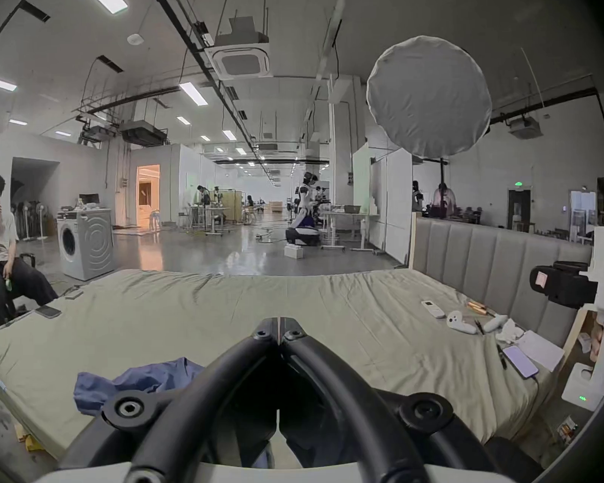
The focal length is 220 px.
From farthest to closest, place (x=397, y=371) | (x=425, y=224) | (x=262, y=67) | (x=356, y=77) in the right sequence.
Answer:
(x=356, y=77), (x=262, y=67), (x=425, y=224), (x=397, y=371)

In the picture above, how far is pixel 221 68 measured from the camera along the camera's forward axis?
8.744ft

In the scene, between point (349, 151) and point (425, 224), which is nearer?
point (425, 224)

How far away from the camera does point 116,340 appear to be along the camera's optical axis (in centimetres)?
47.0

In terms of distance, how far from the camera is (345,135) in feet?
19.478

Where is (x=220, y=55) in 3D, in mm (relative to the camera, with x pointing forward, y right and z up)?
(2314, -1179, 2866)

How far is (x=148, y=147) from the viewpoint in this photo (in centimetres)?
586.6

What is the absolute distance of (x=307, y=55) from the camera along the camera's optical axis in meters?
4.235

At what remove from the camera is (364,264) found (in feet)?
10.565

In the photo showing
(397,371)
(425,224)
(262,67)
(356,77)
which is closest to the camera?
(397,371)

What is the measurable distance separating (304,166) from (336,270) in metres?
5.297

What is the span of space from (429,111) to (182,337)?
1.704 metres

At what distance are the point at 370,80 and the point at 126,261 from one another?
4.093m

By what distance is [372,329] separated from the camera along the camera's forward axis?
0.710 meters

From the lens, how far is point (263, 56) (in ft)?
8.248

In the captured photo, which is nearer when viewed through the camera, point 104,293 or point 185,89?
point 104,293

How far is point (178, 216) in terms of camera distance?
632.9cm

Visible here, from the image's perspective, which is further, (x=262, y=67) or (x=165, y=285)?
(x=262, y=67)

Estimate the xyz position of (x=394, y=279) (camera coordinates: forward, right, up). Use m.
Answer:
(1.186, 0.543, -0.228)

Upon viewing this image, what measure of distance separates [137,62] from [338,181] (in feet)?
22.201

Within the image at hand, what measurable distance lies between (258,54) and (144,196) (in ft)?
21.058

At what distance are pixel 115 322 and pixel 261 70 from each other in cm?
401.1

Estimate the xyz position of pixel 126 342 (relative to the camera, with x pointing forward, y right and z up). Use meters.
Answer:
(0.479, -0.536, -0.335)
